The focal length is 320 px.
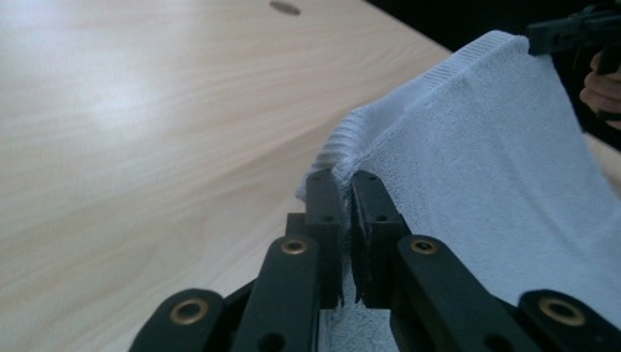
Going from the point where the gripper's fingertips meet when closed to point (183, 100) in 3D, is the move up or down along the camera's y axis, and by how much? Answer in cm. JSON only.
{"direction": "up", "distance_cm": 6.9}

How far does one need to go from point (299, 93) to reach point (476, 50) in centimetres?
16.5

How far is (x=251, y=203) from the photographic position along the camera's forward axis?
20.9 cm

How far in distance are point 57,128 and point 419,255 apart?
9.21 inches

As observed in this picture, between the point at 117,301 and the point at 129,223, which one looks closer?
the point at 117,301

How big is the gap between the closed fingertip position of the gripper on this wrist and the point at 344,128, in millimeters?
49

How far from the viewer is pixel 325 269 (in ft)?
0.257

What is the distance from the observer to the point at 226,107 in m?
0.270

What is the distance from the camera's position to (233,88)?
0.292 m

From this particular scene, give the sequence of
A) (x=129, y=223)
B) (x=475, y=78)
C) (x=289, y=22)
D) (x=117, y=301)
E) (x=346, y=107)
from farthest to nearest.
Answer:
(x=289, y=22), (x=346, y=107), (x=475, y=78), (x=129, y=223), (x=117, y=301)

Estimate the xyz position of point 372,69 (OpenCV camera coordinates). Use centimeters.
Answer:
(8.2, -14.1, 42.0)

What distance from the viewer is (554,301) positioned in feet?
0.182

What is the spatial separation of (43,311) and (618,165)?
2.089 ft

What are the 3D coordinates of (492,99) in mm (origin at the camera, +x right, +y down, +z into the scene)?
(152, -64, 263)

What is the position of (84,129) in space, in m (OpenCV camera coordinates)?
(-0.149, -0.031, 0.208)

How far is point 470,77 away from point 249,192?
0.196m

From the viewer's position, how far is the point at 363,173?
0.119m

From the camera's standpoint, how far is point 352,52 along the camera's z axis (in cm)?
44.2

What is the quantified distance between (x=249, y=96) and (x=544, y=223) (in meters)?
0.276

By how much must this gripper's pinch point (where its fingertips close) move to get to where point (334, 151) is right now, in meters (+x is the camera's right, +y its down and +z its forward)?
(0.001, -0.018, 0.025)

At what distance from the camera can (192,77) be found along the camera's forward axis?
0.286 m

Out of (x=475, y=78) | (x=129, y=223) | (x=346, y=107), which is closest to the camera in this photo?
(x=129, y=223)

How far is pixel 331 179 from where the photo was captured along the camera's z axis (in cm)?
11.3

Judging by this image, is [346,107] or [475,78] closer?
[475,78]

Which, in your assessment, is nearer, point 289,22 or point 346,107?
point 346,107

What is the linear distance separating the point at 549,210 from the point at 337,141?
0.758 ft

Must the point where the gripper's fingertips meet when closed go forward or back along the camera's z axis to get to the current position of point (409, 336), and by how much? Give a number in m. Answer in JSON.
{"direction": "back", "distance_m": 0.047}
